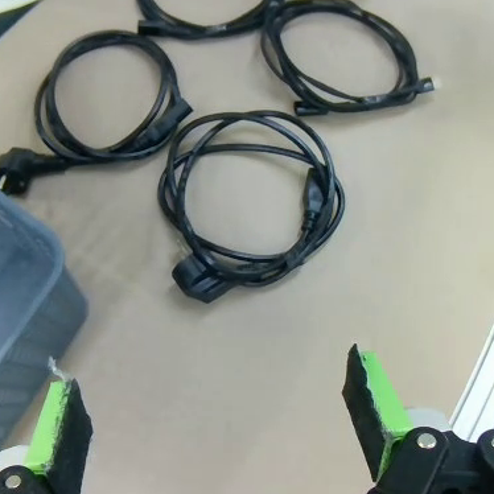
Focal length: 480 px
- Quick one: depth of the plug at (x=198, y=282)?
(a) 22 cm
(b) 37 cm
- b
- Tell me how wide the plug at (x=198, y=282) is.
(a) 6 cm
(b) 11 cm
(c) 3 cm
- c
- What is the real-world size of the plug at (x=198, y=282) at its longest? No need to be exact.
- 4 cm
